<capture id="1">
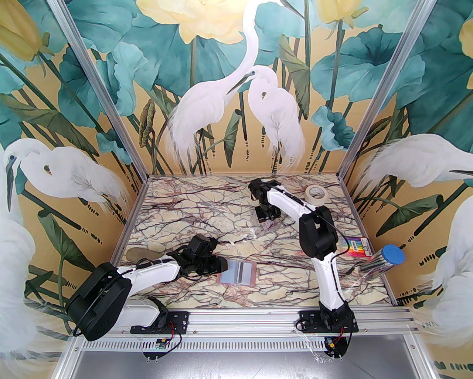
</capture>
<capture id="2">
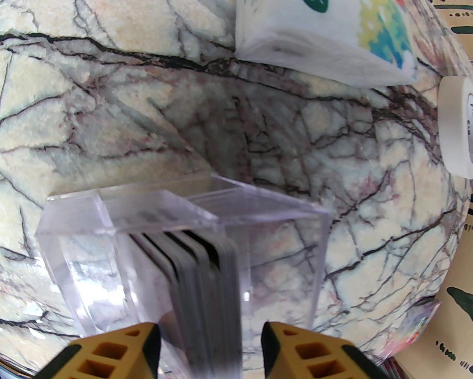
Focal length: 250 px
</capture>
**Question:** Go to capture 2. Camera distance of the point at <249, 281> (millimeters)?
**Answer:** That's 146 mm.

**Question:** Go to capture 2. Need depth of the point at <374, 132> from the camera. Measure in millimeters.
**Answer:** Around 141 mm.

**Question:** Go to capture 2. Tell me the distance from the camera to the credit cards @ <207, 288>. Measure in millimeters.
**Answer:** The depth is 66 mm.

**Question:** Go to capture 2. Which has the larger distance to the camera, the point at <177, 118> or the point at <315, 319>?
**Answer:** The farther one is the point at <315, 319>.

